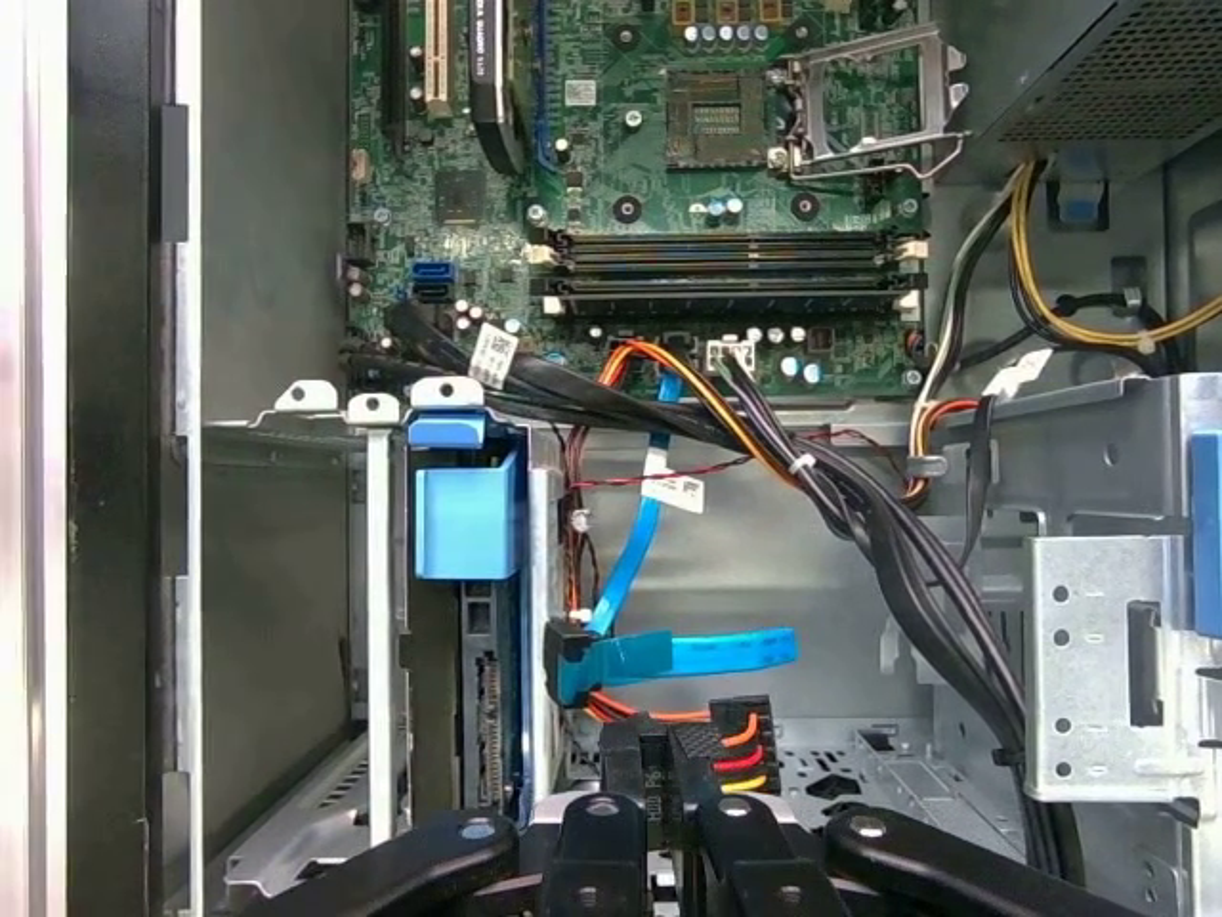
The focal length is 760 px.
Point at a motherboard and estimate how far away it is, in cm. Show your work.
Position in the image: (569, 180)
Opposite edges: (350, 198), (923, 198)
Apparent size = 923 - 350 = 573 px
Real size ≈ 24.5 cm
Depth = focal length * real size / apparent size = 760 * 24.5 / 573 = 32.5 cm
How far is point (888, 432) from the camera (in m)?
0.32
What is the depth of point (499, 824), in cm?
10.6
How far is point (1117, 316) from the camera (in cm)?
32.4
